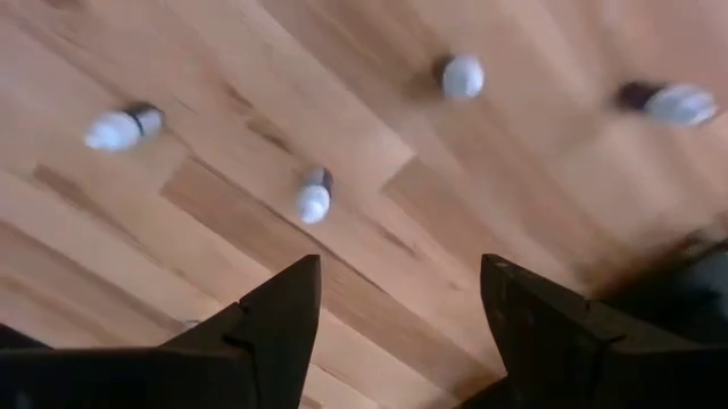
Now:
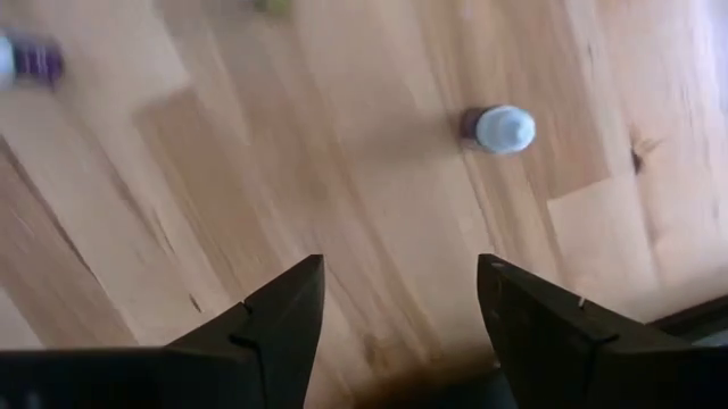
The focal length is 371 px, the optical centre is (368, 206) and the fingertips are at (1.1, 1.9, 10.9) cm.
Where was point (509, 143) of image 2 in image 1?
[687, 118]
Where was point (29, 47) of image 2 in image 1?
[312, 173]
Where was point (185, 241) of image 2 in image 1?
[438, 252]
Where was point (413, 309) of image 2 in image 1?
[608, 237]
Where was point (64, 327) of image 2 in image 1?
[382, 327]
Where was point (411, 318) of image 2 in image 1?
[607, 243]
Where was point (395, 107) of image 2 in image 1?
[564, 110]
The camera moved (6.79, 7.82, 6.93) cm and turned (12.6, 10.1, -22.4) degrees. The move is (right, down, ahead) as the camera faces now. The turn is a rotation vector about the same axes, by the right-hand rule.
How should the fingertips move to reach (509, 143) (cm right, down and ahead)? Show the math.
In image 1: (687, 118)
Lens distortion: small
Without the rotation = (687, 118) rotated by (-12.6, -10.1, 22.4) degrees = (583, 306)
Disparity in y = 306 − 143 = 163 px
Pixels from centre = 306 − 206 = 100 px
Depth = (focal length × move down − pixels from centre × move ahead) ÷ disparity = (371 × 7.82 − 100 × 6.93) ÷ 163 = (2901.22 − 693) ÷ 163 = 2208.22 ÷ 163 = 13.5 cm
Right of the camera = (x − centre x) × depth ÷ focal length = (509 − 368) × 13.5 ÷ 371 = 5.1 cm
Down from the camera = (y − centre y) × depth ÷ focal length = (143 − 206) × 13.5 ÷ 371 = -2.3 cm
From the fingertips = (right, down, depth) − fingertips = (5.1, -2.3, 13.5) − (1.1, 1.9, 10.9) = (4.0, -4.2, 2.6) cm
Would closing now pinch that exact spot? no
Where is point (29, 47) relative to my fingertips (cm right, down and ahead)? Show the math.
In image 1: (312, 173)
Lens distortion: small
Without the rotation = (312, 173) rotated by (-12.6, -10.1, 22.4) degrees = (246, 221)
Disparity in x = 246 − 29 = 217 px
Pixels from centre = 246 − 368 = -122 px
Depth = (focal length × move right − pixels from centre × move ahead) ÷ disparity = (371 × 6.79 − (-122) × 6.93) ÷ 217 = (2519.09 − (-845.46)) ÷ 217 = 3364.55 ÷ 217 = 15.5 cm
Right of the camera ≈ -14.4 cm
Down from the camera ≈ -6.7 cm
From the fingertips = (right, down, depth) − fingertips = (-14.4, -6.7, 15.5) − (1.1, 1.9, 10.9) = (-15.5, -8.6, 4.6) cm
Would closing now pinch that exact spot? no
